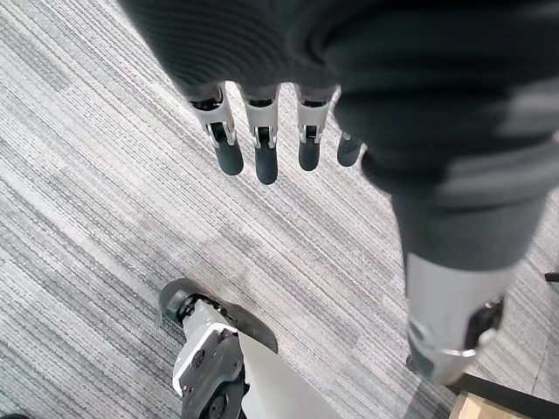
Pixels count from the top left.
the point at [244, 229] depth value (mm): 435
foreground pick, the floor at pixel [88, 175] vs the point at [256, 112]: point at [256, 112]
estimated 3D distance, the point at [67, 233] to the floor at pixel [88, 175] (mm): 90
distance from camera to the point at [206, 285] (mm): 401
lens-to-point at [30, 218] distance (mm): 371
